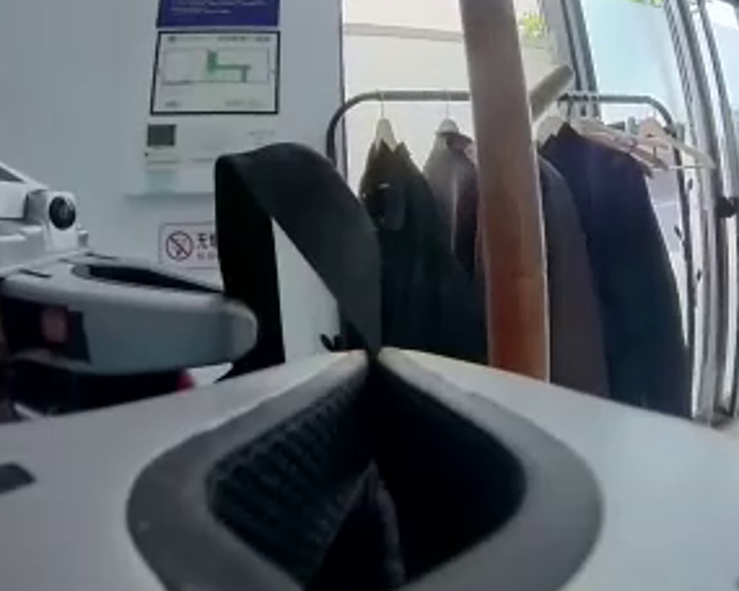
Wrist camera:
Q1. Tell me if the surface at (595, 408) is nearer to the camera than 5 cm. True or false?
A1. False.

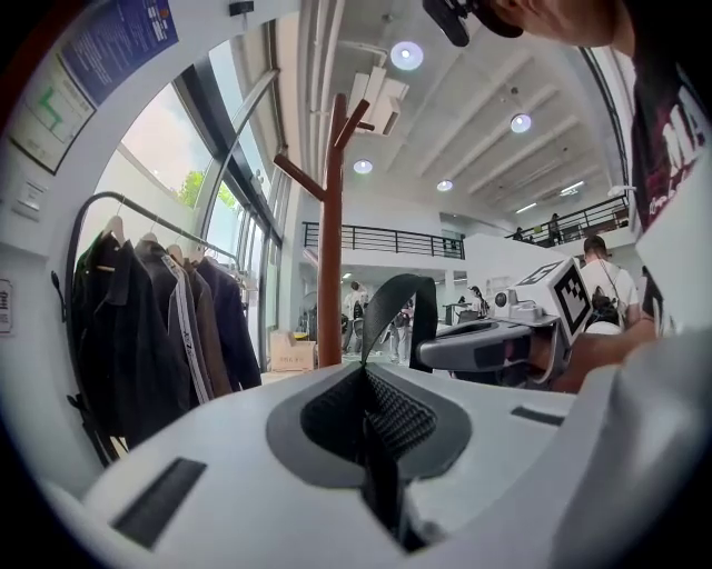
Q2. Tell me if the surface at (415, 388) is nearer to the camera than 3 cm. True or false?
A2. False.

